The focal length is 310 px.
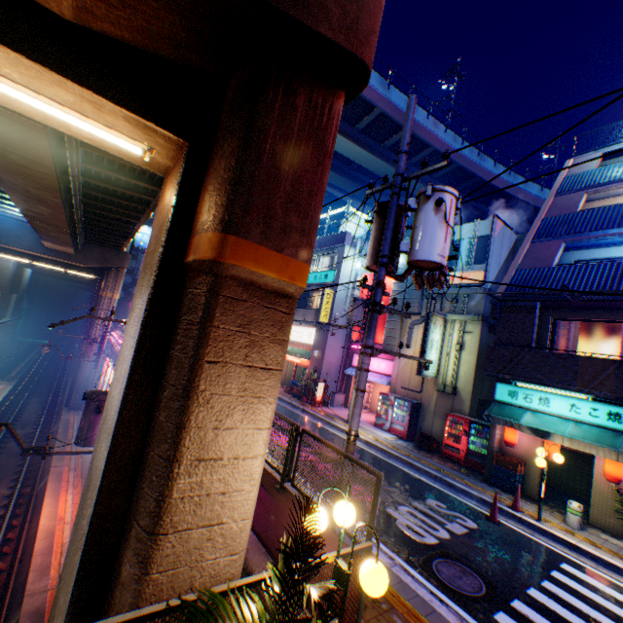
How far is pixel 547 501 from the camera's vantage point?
1174 cm

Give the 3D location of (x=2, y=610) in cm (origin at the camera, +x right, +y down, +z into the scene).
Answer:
(-1111, 1076, 1120)

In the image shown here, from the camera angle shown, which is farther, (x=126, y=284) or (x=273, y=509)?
(x=126, y=284)

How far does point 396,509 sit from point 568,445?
244 inches

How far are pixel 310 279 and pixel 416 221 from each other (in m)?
19.2

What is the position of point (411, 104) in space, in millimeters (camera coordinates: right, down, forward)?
(2267, -4700, 7078)

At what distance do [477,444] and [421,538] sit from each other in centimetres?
839

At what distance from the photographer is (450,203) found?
21.1 feet

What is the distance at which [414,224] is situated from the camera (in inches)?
263

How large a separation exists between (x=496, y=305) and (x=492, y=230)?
18.9 feet

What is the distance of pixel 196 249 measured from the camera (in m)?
3.94

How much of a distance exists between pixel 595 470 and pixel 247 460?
12.9m

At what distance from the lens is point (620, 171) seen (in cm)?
1410

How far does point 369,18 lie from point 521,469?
14564mm

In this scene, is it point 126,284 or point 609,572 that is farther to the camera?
point 126,284

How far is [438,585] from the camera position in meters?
6.27

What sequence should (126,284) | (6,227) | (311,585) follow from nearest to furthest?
(311,585), (6,227), (126,284)

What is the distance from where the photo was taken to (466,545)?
795cm

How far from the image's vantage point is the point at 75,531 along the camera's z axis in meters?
4.60

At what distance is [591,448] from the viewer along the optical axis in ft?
32.0

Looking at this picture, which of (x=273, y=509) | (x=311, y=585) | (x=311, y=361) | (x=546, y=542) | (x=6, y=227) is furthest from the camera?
(x=6, y=227)

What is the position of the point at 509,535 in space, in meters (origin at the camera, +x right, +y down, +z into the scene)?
(5.67, 6.42, 8.91)
